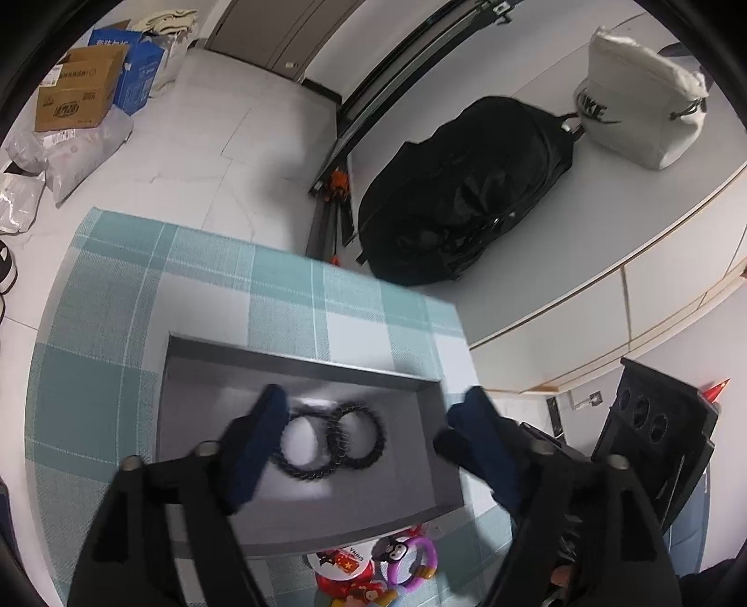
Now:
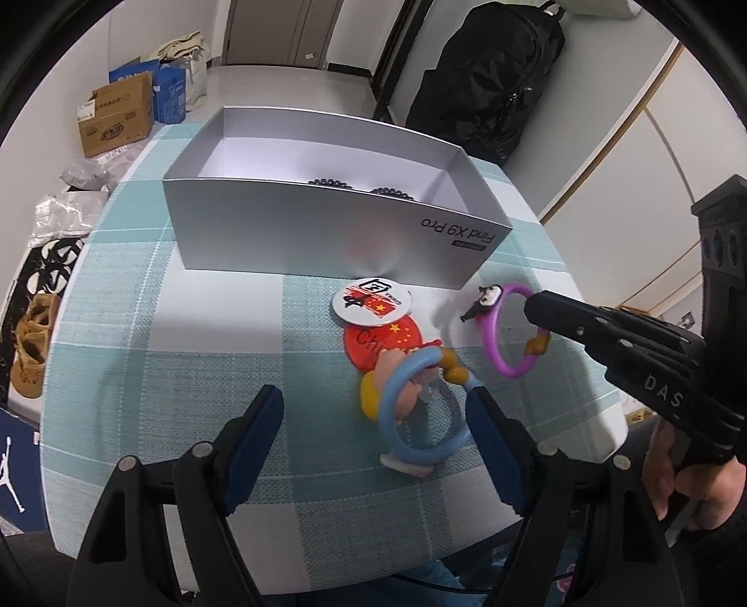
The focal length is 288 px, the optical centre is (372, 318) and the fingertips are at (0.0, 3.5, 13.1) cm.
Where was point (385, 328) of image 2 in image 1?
[352, 581]
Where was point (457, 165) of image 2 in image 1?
[426, 390]
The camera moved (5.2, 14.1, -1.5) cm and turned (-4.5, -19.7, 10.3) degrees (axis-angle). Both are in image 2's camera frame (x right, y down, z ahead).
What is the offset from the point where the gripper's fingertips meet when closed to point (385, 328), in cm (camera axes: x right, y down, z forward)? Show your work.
Match in image 1: (352, 581)
Lens distortion: too large to triangulate
Depth by eye ≈ 15.2 cm
Right of the camera = (x - centre x) × depth / focal length = (385 - 372) × 15.2 / 288 = 0.7 cm
Down from the camera = (y - centre y) × depth / focal length = (328 - 318) × 15.2 / 288 = 0.5 cm
From the fingertips = (right, down, depth) - fingertips = (0.7, 0.5, 15.2) - (0.0, 3.5, 13.1) = (0.7, -3.0, 2.1) cm
Between the fingers? no
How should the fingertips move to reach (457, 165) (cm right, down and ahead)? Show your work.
Match in image 1: (426, 390)
Lens distortion: too large to triangulate
Depth by eye ≈ 19.3 cm
Right of the camera ≈ 6.5 cm
Down from the camera ≈ -11.8 cm
From the fingertips = (right, down, depth) - fingertips = (6.5, -11.8, 19.3) - (0.0, 3.5, 13.1) = (6.5, -15.3, 6.2) cm
Between the fingers? no
